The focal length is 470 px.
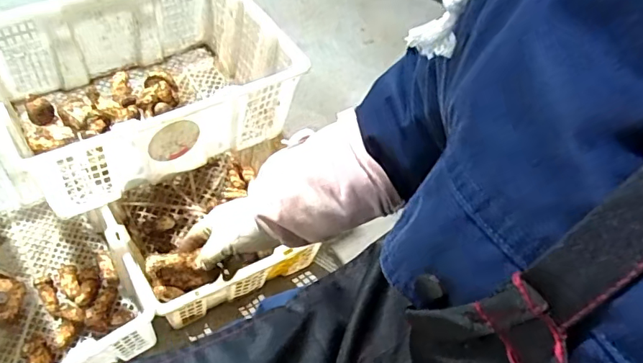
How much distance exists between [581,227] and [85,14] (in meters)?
0.914

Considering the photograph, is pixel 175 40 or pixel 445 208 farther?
pixel 175 40

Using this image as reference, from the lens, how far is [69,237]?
89.0 cm

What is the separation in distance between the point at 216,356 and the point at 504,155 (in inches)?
9.44

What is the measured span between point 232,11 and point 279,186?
1.832ft

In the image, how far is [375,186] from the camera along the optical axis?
17.74 inches

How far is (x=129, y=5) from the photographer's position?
2.878 feet

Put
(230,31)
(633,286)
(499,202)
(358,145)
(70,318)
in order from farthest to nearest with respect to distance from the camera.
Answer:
(230,31) > (70,318) > (358,145) > (499,202) > (633,286)

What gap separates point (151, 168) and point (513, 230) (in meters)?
0.684

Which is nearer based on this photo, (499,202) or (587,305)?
(587,305)

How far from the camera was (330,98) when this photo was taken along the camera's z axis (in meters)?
1.232

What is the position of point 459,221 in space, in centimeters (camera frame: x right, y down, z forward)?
(4.8, 1.5, 18.2)

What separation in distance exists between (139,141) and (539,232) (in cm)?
65.0

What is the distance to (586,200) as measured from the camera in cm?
15.1

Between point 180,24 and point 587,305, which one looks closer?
point 587,305

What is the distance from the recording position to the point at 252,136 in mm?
854

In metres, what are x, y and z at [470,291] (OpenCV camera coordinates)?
(0.051, 0.040, 0.177)

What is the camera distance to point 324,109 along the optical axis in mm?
1208

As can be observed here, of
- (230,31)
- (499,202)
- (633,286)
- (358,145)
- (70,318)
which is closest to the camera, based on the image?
(633,286)

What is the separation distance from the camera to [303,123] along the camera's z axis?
1184mm

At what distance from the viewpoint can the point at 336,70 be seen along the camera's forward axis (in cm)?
129.5

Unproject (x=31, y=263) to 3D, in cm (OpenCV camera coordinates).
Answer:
(-57.9, 16.2, 84.4)

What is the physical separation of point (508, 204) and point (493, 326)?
1.60 inches
